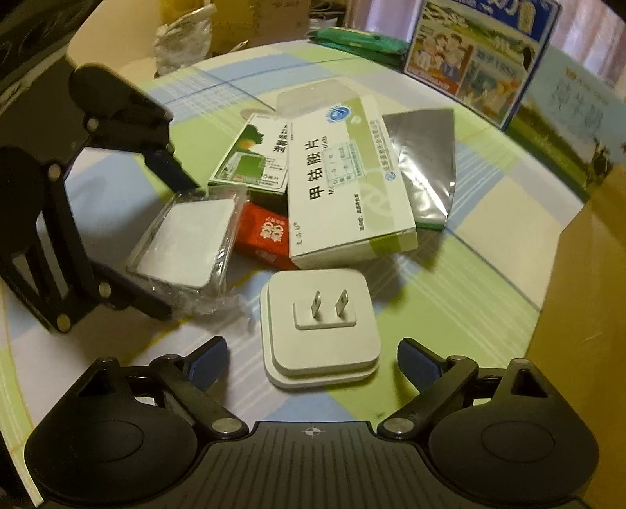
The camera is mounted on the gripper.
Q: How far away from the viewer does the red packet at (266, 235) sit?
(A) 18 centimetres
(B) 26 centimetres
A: A
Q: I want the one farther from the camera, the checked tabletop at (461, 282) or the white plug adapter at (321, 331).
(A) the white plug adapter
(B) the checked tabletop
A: B
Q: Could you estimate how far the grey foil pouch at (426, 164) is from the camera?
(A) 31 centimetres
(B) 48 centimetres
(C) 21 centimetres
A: C
